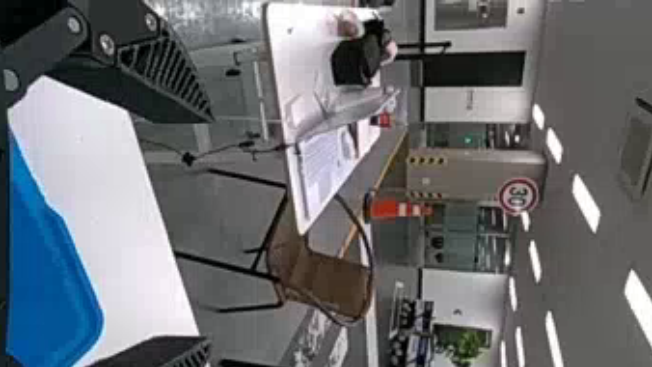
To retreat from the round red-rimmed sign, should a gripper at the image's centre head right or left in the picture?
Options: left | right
left
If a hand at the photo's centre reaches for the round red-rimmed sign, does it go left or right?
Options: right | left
right
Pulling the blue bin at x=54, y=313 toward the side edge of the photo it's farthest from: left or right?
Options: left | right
right
